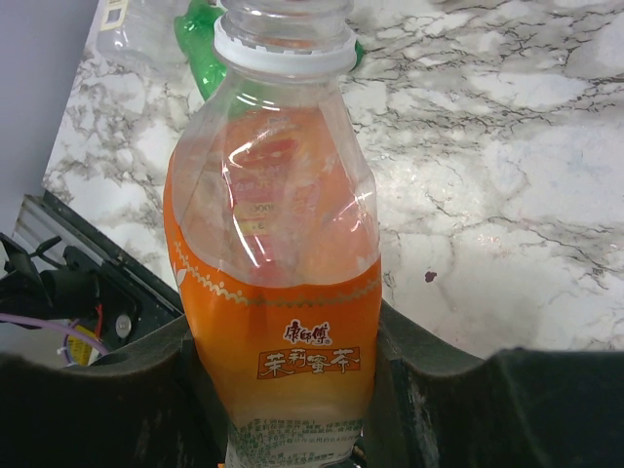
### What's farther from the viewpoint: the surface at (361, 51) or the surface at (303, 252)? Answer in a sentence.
Of the surface at (361, 51) and the surface at (303, 252), the one farther from the camera is the surface at (361, 51).

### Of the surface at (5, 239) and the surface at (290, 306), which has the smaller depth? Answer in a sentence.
In the depth comparison of the surface at (5, 239) and the surface at (290, 306), the closer one is the surface at (290, 306).

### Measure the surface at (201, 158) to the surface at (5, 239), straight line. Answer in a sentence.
The surface at (5, 239) lies at a distance from the surface at (201, 158) of about 17.7 inches.

